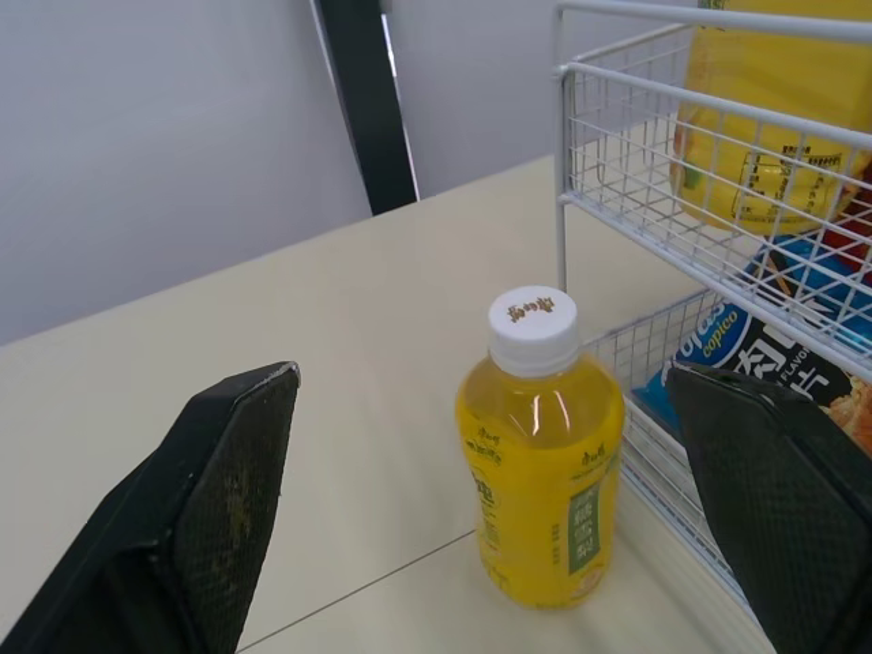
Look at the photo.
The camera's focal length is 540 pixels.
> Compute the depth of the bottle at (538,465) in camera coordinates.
18.0 centimeters
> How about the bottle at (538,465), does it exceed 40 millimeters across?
yes
